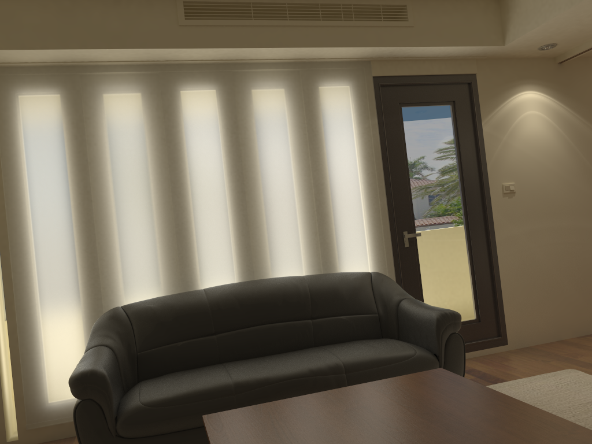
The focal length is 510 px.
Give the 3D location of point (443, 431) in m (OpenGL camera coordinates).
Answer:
(0.52, -0.74, -1.80)

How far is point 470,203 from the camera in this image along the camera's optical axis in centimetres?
451

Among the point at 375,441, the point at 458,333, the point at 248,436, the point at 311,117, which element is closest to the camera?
the point at 375,441

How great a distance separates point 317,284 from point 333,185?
0.87m

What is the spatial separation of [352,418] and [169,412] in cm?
115

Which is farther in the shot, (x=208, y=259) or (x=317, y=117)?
(x=317, y=117)

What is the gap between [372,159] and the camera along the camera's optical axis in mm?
4234

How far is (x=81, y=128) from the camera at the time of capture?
12.0 feet

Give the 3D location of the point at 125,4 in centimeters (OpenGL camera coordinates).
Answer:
(-116, 148, -350)

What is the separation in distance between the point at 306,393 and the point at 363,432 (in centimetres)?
107

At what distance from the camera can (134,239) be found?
3705 mm

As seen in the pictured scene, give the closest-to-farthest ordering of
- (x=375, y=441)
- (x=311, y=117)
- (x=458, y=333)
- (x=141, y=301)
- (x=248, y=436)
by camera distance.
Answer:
(x=375, y=441) → (x=248, y=436) → (x=458, y=333) → (x=141, y=301) → (x=311, y=117)

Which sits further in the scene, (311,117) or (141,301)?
(311,117)

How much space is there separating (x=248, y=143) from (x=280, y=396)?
1943 millimetres

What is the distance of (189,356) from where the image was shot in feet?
10.9

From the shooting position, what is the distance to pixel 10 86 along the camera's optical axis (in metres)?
3.53

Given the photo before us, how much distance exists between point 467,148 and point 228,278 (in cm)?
239

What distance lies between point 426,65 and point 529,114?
1115 millimetres

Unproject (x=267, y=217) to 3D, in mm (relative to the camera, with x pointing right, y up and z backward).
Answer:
(-217, 38, -3974)

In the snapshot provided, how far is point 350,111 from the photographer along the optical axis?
4204 millimetres

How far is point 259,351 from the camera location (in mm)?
3449

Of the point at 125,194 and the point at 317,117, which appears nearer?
the point at 125,194

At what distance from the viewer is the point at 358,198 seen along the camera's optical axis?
4.19 m
